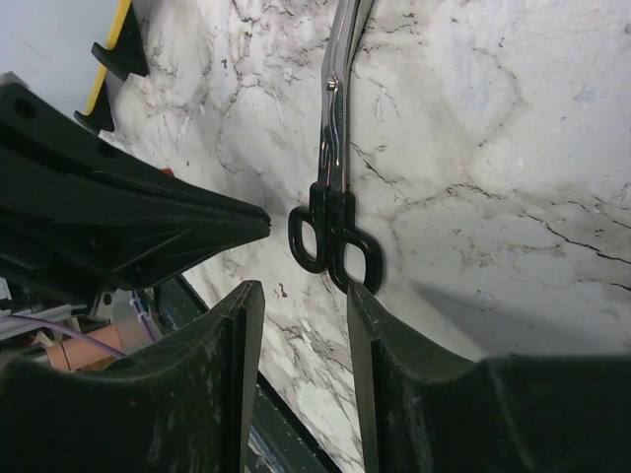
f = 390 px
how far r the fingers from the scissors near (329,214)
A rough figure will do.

Something like 4 cm.

